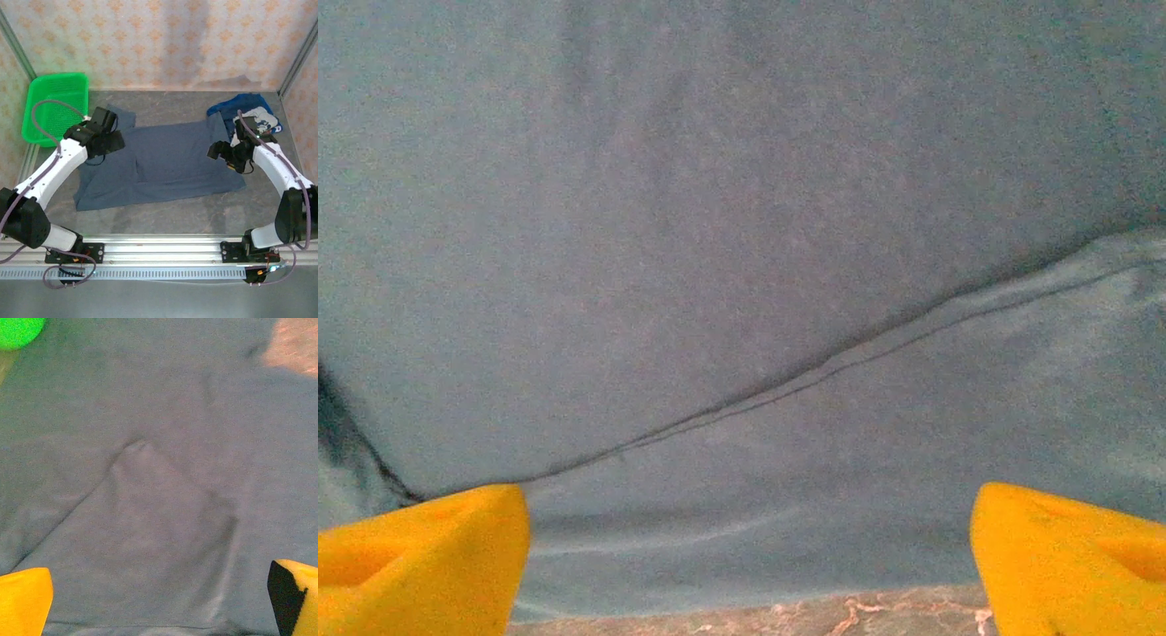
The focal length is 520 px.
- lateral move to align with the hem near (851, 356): Right: 3.6 centimeters.
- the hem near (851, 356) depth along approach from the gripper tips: 8.7 centimeters.
